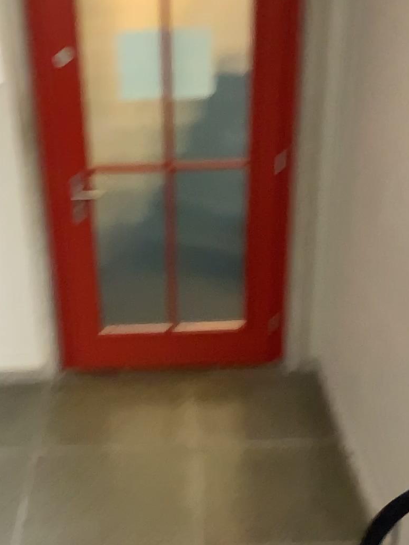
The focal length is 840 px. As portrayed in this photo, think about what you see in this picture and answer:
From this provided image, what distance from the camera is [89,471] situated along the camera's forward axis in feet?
12.0

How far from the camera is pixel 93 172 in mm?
4014

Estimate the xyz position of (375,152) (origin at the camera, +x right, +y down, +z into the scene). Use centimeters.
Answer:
(62, -43, 313)

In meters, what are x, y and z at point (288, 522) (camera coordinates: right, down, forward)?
(0.34, 1.00, 3.34)

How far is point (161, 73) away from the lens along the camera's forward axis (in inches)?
152

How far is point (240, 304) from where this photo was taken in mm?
4322

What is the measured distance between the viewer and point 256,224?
4118mm

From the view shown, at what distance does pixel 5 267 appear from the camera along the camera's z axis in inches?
162

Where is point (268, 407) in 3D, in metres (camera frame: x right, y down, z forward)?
(0.32, 0.67, 4.17)

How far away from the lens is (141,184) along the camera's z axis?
160 inches

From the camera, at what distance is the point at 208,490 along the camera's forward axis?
3540 millimetres

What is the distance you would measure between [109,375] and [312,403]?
107 cm

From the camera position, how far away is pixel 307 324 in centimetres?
424
